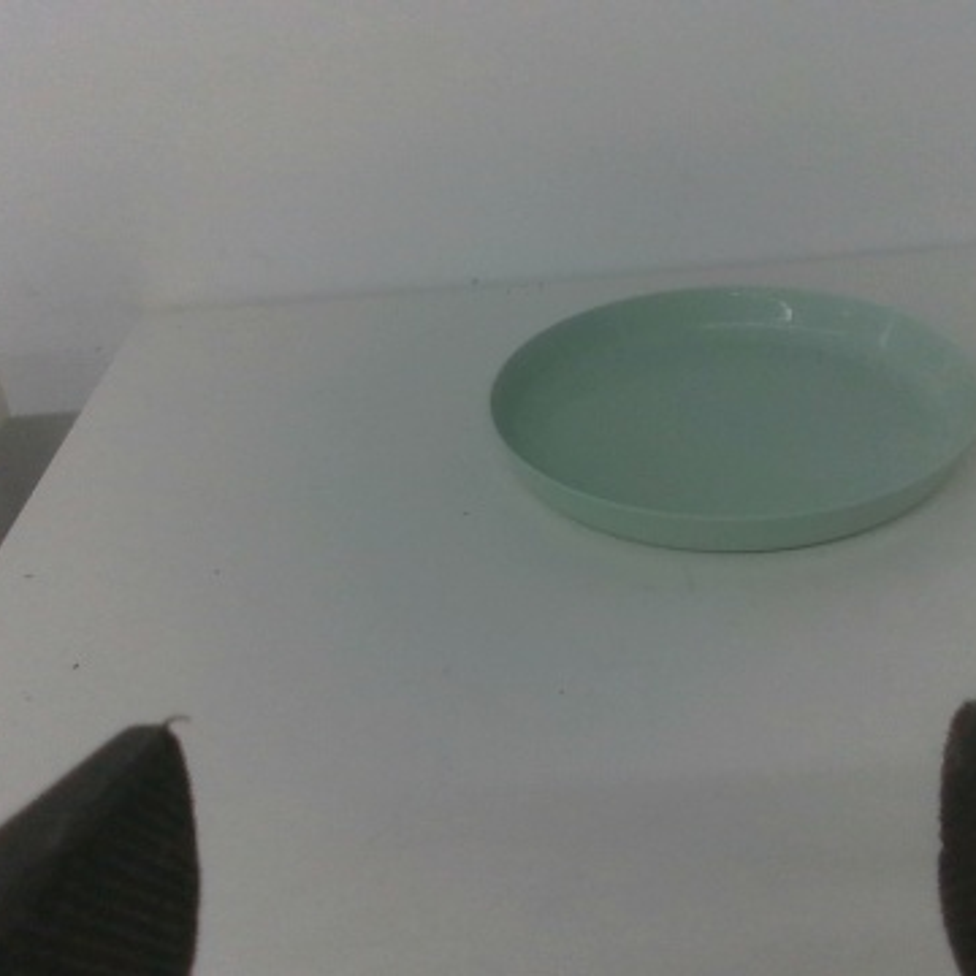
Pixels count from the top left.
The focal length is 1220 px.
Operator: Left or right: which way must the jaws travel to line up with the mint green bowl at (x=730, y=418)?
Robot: Right
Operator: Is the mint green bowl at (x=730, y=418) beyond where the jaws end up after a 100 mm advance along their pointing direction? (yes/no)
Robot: Yes
